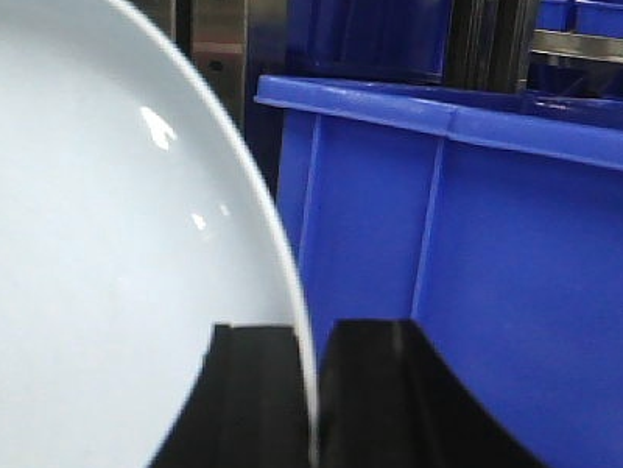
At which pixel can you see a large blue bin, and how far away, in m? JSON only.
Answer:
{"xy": [542, 270], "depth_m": 0.360}

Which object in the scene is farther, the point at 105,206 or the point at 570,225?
the point at 570,225

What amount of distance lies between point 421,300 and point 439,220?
0.140 ft

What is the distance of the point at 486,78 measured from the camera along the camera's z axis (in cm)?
103.0

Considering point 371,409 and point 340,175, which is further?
point 340,175

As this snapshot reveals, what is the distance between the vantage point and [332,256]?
0.43 metres

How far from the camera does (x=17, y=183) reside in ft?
0.55

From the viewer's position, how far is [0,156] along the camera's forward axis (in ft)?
0.56

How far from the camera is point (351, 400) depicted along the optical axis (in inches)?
3.77

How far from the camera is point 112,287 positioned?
0.535 feet

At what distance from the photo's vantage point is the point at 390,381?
0.10m

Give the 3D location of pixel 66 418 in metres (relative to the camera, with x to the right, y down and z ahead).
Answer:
(-0.052, 0.039, 0.167)

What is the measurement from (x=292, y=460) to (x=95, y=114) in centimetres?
10.3

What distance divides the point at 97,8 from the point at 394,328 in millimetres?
89

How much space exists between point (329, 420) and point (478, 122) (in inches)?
10.87

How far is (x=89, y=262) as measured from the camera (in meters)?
0.16

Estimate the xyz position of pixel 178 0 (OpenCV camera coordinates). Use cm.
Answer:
(-9.2, -16.0, 51.8)

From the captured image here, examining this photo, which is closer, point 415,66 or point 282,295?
point 282,295
